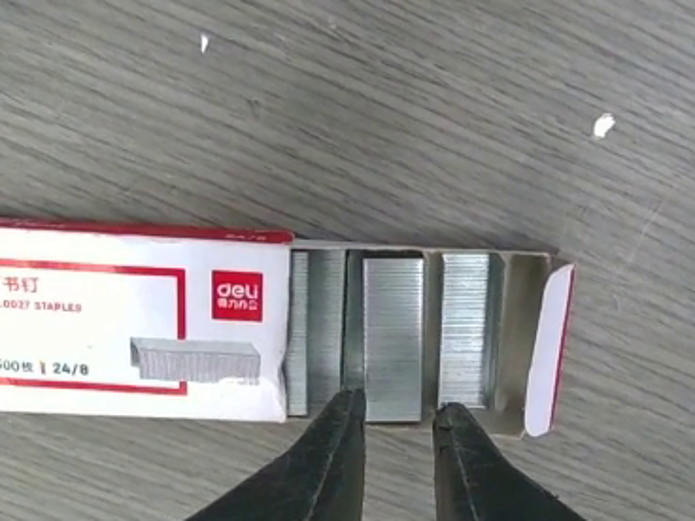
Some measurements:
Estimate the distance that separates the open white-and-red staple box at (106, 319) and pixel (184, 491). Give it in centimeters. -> Looks like 4.8 centimeters.
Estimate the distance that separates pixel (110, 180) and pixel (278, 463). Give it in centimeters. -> Looks like 7.7 centimeters.
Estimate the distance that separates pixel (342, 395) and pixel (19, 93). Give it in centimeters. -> Looks like 8.7 centimeters.
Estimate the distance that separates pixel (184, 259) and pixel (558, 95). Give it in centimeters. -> Looks like 8.1 centimeters.
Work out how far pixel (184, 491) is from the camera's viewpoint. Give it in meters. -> It's roughly 0.172 meters from the lens.
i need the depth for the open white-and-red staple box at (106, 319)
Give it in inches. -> Depth: 5.9 inches.
